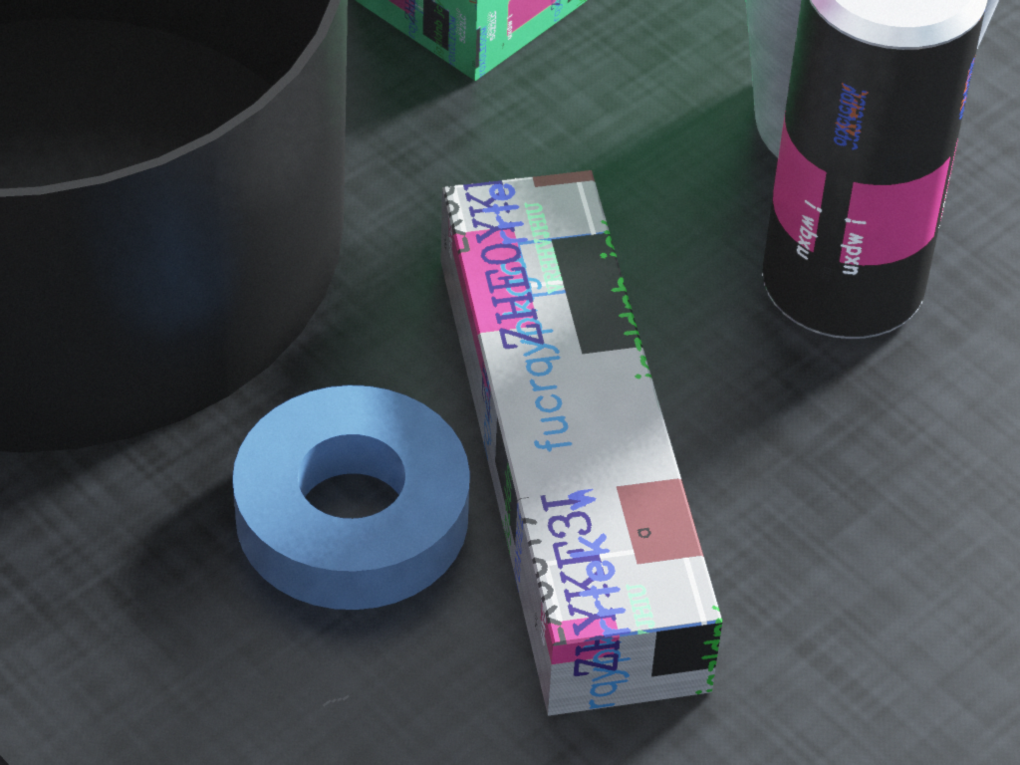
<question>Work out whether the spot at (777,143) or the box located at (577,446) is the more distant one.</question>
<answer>spot at (777,143)</answer>
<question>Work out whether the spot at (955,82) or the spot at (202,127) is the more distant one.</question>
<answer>spot at (202,127)</answer>
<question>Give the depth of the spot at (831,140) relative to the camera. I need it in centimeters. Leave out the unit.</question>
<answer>84.0</answer>
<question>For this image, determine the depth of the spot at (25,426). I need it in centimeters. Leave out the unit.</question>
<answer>85.6</answer>
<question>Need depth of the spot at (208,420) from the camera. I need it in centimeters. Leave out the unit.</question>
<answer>87.6</answer>
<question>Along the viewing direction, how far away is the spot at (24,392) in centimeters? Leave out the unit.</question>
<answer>84.3</answer>
